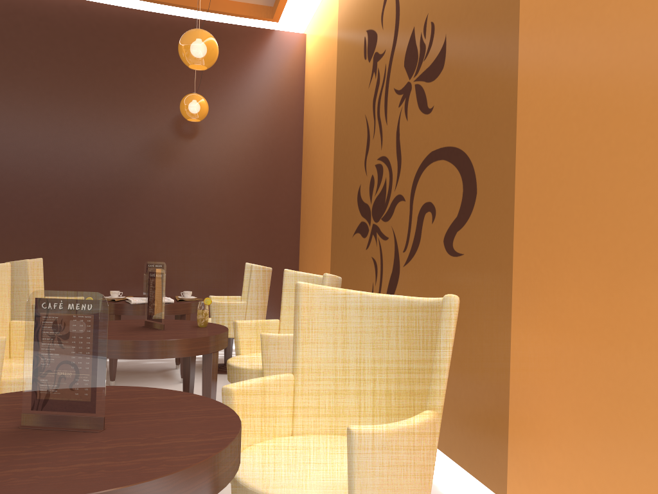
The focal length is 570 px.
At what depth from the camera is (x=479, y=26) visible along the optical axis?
278cm

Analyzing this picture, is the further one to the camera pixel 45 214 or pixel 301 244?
pixel 301 244

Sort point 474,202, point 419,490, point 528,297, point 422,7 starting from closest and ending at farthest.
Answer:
point 419,490 → point 528,297 → point 474,202 → point 422,7

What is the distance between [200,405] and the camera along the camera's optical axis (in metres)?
1.64

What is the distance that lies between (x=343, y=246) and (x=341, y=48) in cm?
186

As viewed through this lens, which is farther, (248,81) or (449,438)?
(248,81)

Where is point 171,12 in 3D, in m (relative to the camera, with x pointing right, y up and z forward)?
(-1.83, 2.72, 6.62)

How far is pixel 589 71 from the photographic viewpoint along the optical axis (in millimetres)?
1999

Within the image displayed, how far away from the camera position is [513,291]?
94.9 inches

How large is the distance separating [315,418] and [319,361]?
21 cm

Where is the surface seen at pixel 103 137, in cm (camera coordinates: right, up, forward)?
(-247, 119, 624)

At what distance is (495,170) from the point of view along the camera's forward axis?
2.58 metres

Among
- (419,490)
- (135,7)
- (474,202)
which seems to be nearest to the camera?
(419,490)

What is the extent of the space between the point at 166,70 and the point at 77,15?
104cm

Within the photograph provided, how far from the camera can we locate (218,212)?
664 centimetres

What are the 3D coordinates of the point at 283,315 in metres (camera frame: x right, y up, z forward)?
(-0.31, -0.46, 3.83)

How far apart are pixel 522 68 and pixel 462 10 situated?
28.7 inches

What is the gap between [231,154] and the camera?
22.0ft

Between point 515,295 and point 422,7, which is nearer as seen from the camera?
point 515,295

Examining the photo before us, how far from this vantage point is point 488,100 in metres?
2.67

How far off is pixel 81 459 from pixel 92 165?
18.3 feet

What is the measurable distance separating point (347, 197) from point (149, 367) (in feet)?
8.17

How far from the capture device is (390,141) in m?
3.94
